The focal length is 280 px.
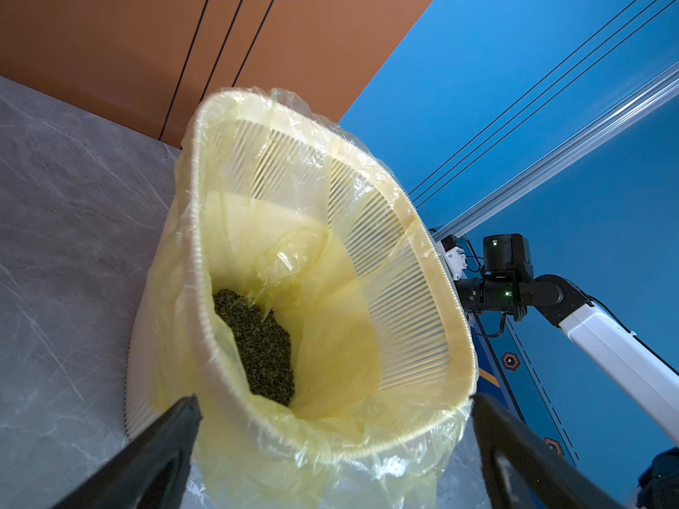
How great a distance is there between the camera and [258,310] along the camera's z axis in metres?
0.438

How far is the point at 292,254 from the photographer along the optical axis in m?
0.391

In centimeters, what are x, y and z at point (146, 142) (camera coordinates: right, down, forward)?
(-34.0, -18.6, 49.7)

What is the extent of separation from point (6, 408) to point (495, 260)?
646 millimetres

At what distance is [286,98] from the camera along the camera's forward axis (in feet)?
0.816

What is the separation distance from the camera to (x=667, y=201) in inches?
24.87

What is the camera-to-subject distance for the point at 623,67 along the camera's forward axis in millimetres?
615

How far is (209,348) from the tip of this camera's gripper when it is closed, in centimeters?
5.3

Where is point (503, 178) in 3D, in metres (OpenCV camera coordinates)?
(0.482, -0.210, 0.836)

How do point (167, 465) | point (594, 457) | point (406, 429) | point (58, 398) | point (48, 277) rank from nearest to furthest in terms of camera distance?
point (167, 465) < point (406, 429) < point (58, 398) < point (48, 277) < point (594, 457)

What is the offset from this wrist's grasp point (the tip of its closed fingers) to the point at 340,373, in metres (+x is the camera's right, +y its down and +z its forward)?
(0.002, 0.087, 0.255)

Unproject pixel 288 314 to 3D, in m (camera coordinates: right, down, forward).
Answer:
(-0.080, 0.087, 0.442)

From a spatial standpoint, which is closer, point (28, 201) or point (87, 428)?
point (87, 428)

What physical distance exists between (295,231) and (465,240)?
0.769m

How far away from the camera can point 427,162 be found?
727 millimetres

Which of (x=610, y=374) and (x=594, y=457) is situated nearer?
(x=610, y=374)

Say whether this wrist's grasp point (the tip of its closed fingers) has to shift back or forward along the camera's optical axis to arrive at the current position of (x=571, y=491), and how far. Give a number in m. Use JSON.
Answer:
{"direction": "back", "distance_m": 0.037}

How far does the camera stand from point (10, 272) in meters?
0.307

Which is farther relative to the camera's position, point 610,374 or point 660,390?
point 610,374

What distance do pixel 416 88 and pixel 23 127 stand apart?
627mm

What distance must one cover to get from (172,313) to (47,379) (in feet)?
0.983

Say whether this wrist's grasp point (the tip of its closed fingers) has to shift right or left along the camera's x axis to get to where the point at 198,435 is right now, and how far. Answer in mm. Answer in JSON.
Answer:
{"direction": "left", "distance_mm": 57}

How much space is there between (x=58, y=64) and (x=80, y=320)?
0.365 metres

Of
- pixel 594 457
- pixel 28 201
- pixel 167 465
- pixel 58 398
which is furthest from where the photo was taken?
pixel 594 457

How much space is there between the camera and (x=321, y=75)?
1.662ft

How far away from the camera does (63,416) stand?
0.925 feet

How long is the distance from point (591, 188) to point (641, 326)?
32.7 centimetres
